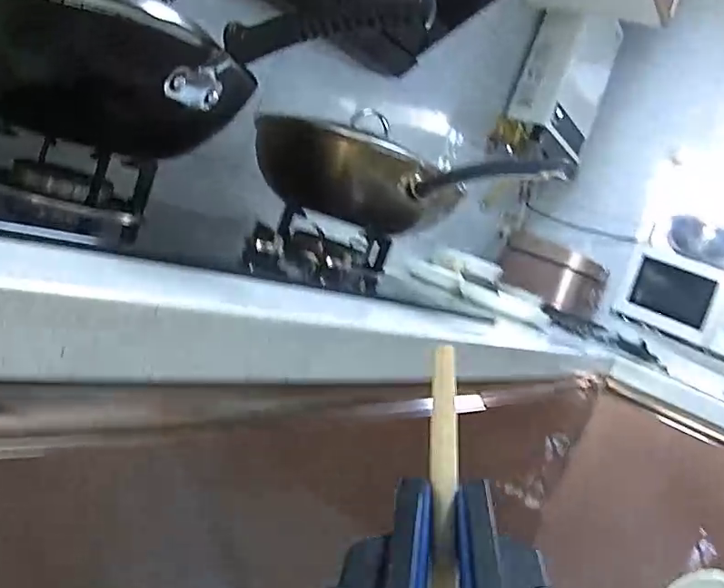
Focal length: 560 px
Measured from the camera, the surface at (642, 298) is 155.0 cm away.
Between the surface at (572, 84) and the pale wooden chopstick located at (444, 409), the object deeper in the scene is the surface at (572, 84).
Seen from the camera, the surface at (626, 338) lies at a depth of 156.9 cm.
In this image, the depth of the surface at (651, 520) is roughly 99.2 cm.
